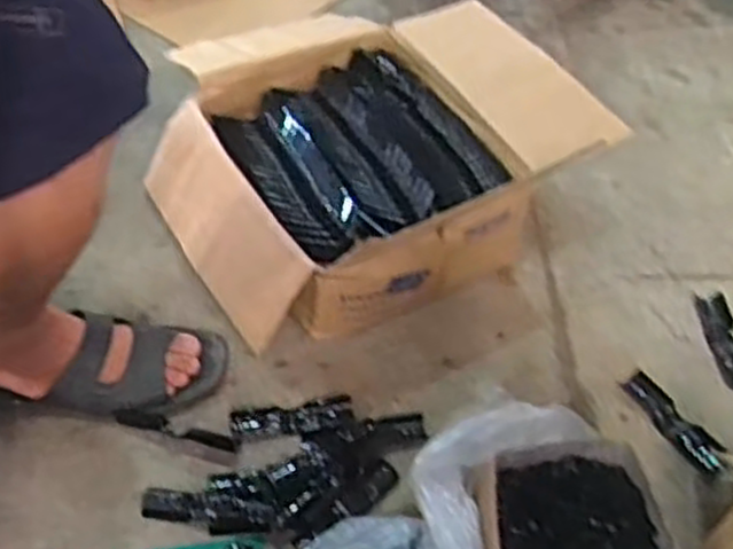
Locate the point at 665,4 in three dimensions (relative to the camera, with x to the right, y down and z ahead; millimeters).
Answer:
(449, -410, 1464)

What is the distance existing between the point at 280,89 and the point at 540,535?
0.602 metres

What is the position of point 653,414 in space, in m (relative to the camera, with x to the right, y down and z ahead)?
(0.297, 0.147, 1.000)

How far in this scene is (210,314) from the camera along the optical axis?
1017mm

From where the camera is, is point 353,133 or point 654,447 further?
point 353,133

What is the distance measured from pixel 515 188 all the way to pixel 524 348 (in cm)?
17.9

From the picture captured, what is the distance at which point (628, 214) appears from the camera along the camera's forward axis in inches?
46.51

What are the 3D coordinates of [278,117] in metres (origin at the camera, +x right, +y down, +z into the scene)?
(-0.107, -0.189, 1.098)

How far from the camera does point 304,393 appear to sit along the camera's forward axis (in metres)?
0.977

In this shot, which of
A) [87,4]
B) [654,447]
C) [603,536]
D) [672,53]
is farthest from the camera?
[672,53]

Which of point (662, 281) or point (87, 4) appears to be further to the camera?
point (662, 281)

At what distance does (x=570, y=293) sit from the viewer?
1.100 m

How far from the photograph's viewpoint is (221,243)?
1007 mm

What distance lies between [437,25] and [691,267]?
417 mm

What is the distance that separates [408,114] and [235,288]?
0.313 m

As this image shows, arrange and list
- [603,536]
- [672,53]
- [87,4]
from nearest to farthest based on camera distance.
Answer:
[87,4], [603,536], [672,53]

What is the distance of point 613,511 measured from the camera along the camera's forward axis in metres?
0.853

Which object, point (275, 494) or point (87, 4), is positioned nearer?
point (87, 4)

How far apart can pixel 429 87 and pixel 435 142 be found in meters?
0.075

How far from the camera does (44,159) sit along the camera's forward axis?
607mm

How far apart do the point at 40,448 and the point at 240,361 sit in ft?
0.750

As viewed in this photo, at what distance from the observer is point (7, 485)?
0.873m

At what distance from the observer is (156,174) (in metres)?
1.088
